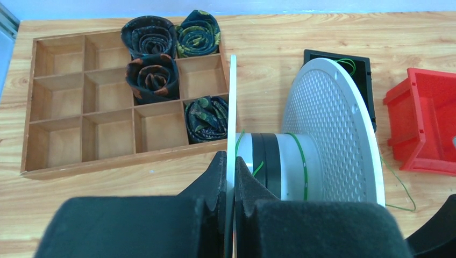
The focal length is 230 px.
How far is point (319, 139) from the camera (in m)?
0.155
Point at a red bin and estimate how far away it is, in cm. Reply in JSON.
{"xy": [429, 129], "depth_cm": 46.2}
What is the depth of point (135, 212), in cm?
3.3
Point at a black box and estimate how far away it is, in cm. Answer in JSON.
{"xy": [362, 61], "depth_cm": 41.5}
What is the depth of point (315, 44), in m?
0.518
